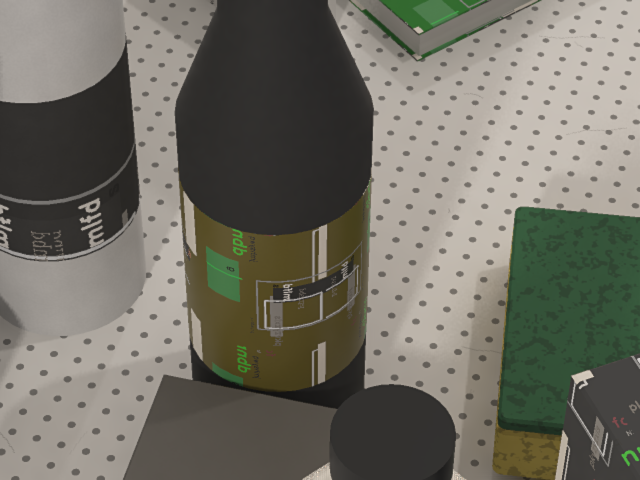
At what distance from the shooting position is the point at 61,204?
0.669m

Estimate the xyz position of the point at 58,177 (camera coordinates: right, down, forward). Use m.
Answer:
(-0.087, -0.021, 0.660)

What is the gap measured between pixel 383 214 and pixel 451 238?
0.028 meters

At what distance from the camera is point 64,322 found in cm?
71.3

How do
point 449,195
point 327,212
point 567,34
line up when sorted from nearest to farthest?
point 327,212
point 449,195
point 567,34

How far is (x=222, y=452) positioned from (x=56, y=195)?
107 millimetres

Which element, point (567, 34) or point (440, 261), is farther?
point (567, 34)

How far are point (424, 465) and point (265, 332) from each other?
6.66 inches

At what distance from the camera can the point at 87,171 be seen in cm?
66.3

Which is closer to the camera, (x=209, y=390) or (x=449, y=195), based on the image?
(x=209, y=390)

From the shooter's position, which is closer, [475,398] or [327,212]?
[327,212]

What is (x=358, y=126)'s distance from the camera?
586 millimetres

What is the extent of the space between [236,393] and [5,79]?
125mm

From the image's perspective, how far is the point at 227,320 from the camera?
630mm

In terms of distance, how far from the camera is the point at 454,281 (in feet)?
2.418

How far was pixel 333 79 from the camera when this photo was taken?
573 millimetres

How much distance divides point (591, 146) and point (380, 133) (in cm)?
8.3

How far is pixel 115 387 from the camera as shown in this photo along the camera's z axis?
2.304 feet

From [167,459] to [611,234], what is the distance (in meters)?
0.188

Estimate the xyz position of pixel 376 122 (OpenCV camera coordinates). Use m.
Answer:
(0.023, -0.047, 0.795)

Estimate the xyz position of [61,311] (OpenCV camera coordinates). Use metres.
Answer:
(-0.092, 0.025, 0.708)

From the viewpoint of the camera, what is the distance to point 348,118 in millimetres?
582

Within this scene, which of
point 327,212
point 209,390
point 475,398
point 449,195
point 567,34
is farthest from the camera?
point 567,34
